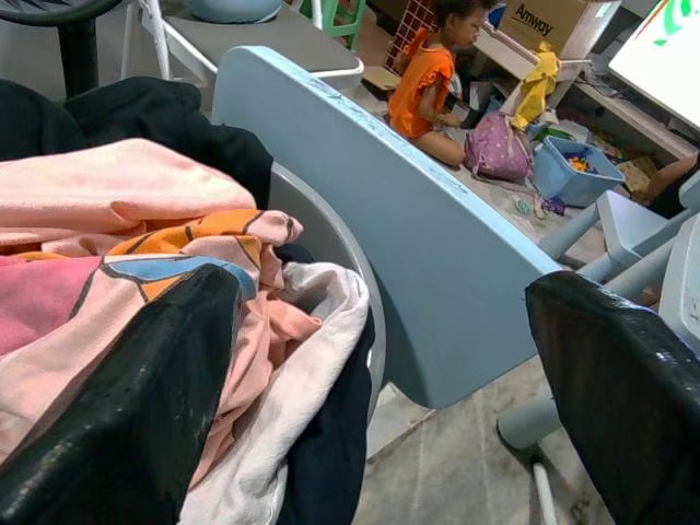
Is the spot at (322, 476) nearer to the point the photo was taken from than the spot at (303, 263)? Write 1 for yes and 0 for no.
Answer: 1
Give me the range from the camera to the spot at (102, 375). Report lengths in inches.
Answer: Approx. 2.4 in.
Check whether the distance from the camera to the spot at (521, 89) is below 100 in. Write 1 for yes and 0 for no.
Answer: 1
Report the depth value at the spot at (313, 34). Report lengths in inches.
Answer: Approx. 41.5 in.
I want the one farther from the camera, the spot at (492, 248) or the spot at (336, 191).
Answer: The spot at (336, 191).
